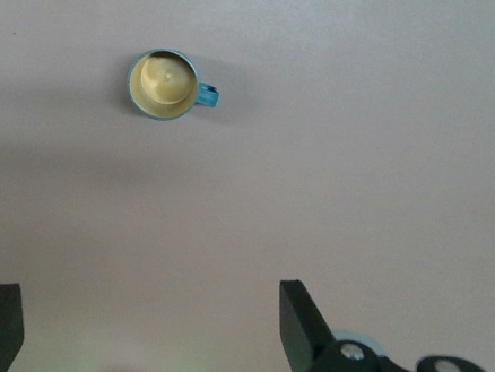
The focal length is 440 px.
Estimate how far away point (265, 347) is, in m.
0.667
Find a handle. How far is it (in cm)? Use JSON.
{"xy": [208, 95], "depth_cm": 55.4}
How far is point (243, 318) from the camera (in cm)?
65.8
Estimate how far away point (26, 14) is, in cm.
57.9
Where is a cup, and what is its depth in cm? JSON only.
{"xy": [165, 87], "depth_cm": 58.7}
